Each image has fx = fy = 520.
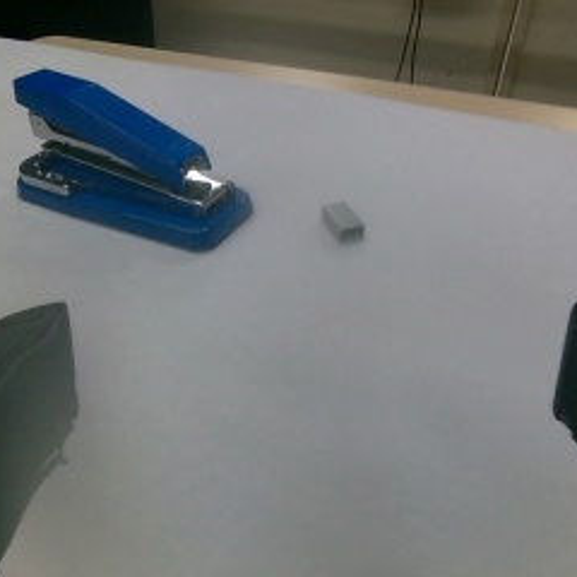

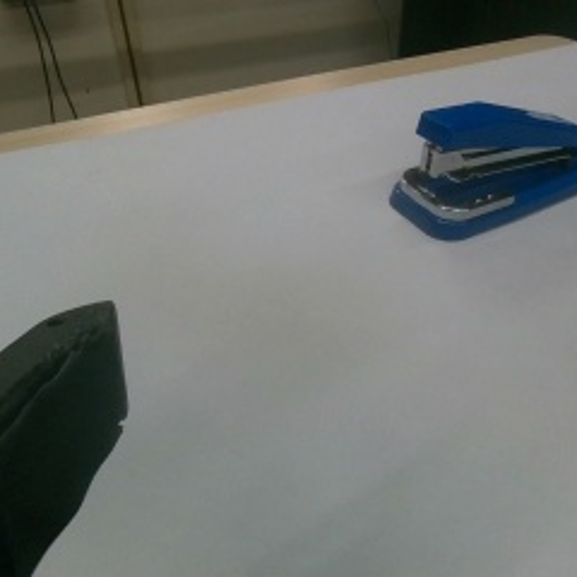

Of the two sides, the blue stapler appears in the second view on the right.
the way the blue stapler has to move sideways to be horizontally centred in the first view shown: right.
